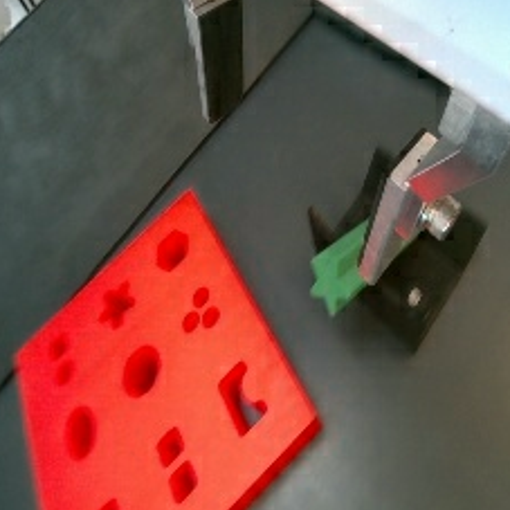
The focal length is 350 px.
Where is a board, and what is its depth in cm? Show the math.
Position in the image: (153, 392)
Opposite edges: (31, 457), (266, 325)
Size in the image = sqrt((266 - 31)**2 + (457 - 325)**2) = 270 px
Actual size ~ 23.9 cm
Depth = focal length * actual size / size in the image = 350 * 23.9 / 270 = 31.0 cm
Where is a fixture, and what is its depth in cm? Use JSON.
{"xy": [430, 295], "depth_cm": 33.2}
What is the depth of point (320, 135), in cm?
44.1
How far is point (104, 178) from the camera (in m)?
0.44
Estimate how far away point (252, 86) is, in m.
0.50
